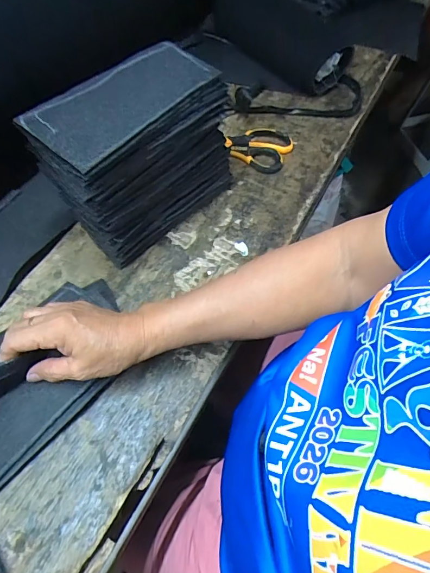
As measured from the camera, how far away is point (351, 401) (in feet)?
0.747

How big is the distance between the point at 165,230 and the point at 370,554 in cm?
40.2

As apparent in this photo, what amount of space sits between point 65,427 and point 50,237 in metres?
0.231

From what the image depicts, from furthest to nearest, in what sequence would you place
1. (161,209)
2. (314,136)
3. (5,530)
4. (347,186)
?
(347,186) > (314,136) > (161,209) > (5,530)

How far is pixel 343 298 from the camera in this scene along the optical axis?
0.344 metres

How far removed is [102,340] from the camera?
0.350 metres

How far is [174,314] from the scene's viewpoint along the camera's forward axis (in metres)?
0.369

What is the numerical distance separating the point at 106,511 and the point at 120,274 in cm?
25.1

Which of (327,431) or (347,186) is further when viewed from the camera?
(347,186)

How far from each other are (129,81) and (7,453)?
0.372 meters

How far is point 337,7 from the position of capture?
754 mm

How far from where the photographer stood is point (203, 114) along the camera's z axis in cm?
41.1

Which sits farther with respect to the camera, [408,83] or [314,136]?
[408,83]

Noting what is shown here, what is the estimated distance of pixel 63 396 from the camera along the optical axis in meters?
0.381

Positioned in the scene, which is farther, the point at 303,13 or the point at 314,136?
the point at 303,13

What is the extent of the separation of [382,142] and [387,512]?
1673 mm

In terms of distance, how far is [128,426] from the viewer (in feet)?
1.266

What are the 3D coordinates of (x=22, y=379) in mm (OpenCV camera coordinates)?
(-184, 89, 377)

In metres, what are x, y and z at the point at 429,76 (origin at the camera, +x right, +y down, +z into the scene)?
(0.758, -0.740, 1.353)

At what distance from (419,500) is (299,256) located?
0.736 ft

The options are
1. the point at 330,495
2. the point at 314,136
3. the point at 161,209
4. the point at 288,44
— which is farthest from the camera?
the point at 288,44

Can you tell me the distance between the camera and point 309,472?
0.216 m

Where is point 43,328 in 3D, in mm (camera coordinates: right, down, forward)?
(-152, 37, 350)
